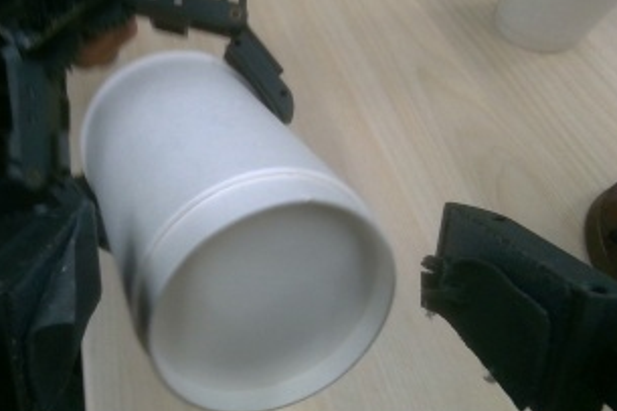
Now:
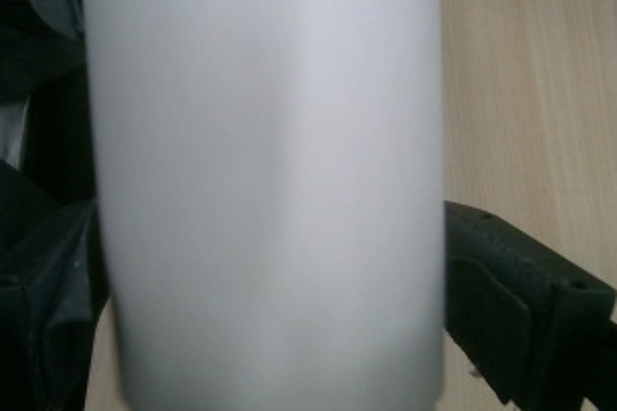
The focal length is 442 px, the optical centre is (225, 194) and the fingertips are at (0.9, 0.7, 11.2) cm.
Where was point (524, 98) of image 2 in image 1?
[375, 159]
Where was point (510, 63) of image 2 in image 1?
[357, 137]
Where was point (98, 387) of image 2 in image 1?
out of view
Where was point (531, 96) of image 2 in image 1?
[379, 156]
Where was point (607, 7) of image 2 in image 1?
[412, 76]
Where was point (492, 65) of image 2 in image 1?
[344, 143]
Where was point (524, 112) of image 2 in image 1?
[379, 170]
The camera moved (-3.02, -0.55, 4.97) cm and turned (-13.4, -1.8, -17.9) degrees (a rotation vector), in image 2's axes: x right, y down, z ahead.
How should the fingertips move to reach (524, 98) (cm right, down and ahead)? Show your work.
Match in image 1: (375, 159)
Lens distortion: small
Corrected for the turn = (375, 159) rotated by (13.4, 1.8, 17.9) degrees = (416, 105)
Shift in x = 416 - 524 = -108 px
Pixels from centre = 416 - 225 = 191 px
Depth = (focal length · move right - pixels from centre · move ahead) / shift = (442 · (-3.02) - 191 · 4.97) / (-108) = (-1334.84 - 949.27) / (-108) = -2284.11 / (-108) = 21.1 cm
Right of the camera ≈ 14.5 cm
Down from the camera ≈ -4.6 cm
From the fingertips = (right, down, depth) - fingertips = (14.5, -4.6, 21.1) - (0.9, 0.7, 11.2) = (13.6, -5.3, 9.9) cm
Between the fingers? no
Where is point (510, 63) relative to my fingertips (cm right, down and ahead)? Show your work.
Match in image 1: (357, 137)
Lens distortion: small
Corrected for the turn = (357, 137) rotated by (13.4, 1.8, 17.9) degrees = (407, 77)
Shift in x = 407 - 510 = -103 px
Pixels from centre = 407 - 225 = 182 px
Depth = (focal length · move right - pixels from centre · move ahead) / shift = (442 · (-3.02) - 182 · 4.97) / (-103) = (-1334.84 - 904.54) / (-103) = -2239.38 / (-103) = 21.7 cm
Right of the camera ≈ 14.2 cm
Down from the camera ≈ -6.5 cm
From the fingertips = (right, down, depth) - fingertips = (14.2, -6.5, 21.7) - (0.9, 0.7, 11.2) = (13.3, -7.2, 10.5) cm
Between the fingers? no
